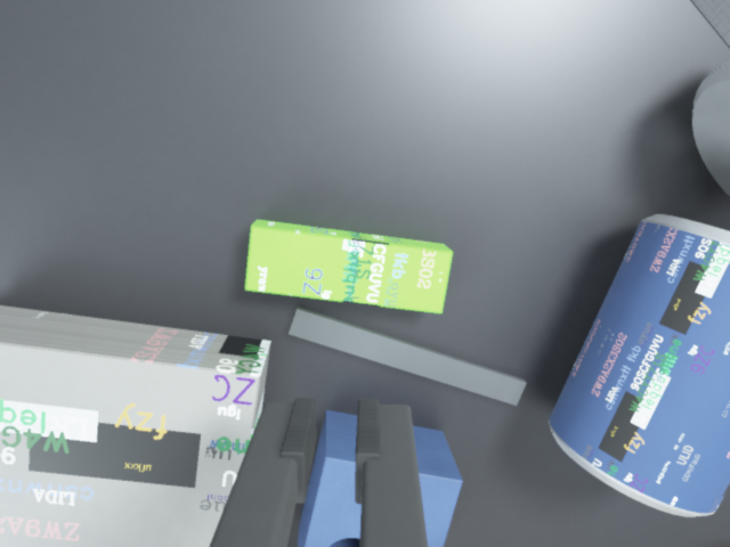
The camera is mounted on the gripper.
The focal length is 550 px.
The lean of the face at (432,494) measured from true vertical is 90 degrees.
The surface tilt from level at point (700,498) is 11 degrees.
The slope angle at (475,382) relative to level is 0 degrees.
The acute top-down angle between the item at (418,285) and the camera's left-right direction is 8 degrees.
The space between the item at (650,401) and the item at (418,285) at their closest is 6.6cm.
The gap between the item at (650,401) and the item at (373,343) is 1.7cm.
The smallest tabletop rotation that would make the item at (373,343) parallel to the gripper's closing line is 19 degrees.
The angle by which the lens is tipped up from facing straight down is 13 degrees.
